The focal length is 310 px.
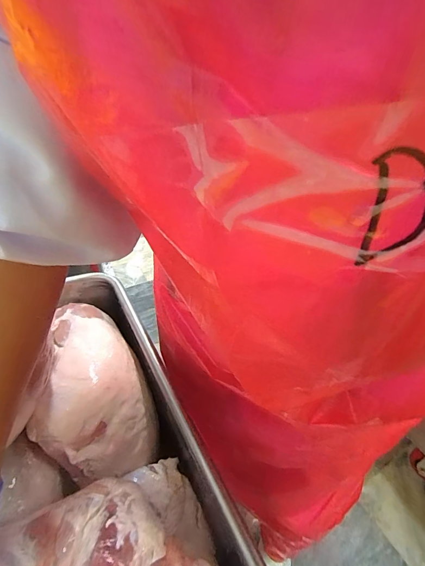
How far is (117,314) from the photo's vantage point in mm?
638

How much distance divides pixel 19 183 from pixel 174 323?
0.980ft

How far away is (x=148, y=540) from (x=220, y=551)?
0.647 feet

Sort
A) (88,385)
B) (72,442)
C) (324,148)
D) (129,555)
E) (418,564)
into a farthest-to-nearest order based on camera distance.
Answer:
(418,564) > (88,385) > (72,442) > (129,555) > (324,148)

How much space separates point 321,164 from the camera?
7.9cm

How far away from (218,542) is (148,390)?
0.242 metres

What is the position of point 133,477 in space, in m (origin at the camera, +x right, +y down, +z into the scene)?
(-0.116, 0.286, 0.457)

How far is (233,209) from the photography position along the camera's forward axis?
9.9 centimetres

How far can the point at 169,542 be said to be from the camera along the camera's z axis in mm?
301

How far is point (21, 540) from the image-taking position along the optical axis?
0.276 metres

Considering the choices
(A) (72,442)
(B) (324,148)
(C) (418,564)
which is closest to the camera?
(B) (324,148)

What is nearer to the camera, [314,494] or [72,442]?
[72,442]

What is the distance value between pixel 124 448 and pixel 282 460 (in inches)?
9.37

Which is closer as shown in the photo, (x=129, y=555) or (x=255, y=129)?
(x=255, y=129)

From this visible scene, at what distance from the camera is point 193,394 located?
54.6 cm

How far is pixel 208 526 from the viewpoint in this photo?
43.9cm

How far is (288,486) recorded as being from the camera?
473 mm

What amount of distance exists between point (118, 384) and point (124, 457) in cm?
11.0

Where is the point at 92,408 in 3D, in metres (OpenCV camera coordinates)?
(-0.173, 0.182, 0.448)

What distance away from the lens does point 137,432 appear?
497 millimetres

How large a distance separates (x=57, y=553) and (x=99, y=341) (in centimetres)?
30.0

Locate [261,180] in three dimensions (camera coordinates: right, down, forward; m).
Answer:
(0.014, -0.029, 0.089)
